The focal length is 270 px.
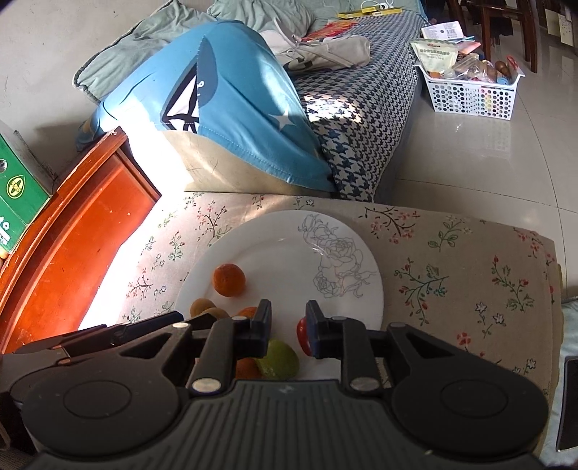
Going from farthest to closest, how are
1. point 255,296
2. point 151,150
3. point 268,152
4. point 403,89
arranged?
point 403,89 > point 151,150 > point 268,152 > point 255,296

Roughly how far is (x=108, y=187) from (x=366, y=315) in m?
0.435

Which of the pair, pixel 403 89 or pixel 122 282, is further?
pixel 403 89

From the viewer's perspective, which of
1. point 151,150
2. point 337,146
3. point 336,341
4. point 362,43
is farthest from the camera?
point 362,43

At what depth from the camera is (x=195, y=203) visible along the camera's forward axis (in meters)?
0.382

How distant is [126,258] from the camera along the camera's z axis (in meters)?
0.392

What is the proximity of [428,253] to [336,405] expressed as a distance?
193mm

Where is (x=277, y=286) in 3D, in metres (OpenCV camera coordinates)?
(-0.006, 0.040, 0.245)

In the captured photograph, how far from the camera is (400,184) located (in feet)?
2.397

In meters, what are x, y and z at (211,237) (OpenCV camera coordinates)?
(-0.092, -0.007, 0.328)

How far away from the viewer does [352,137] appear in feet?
1.285

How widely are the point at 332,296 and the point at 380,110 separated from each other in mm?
435

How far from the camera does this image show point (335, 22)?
1.007 m

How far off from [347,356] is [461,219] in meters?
0.208

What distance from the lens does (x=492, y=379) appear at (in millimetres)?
47

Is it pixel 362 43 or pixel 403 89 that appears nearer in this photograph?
pixel 362 43

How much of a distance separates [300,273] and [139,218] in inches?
13.86

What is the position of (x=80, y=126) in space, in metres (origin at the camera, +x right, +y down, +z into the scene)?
(-0.545, -0.309, 0.512)

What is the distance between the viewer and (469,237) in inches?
7.74

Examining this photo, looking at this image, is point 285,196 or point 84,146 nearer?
point 285,196

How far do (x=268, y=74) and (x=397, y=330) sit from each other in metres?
0.240

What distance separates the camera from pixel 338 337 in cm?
9.4

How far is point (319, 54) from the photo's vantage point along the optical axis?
38.4cm
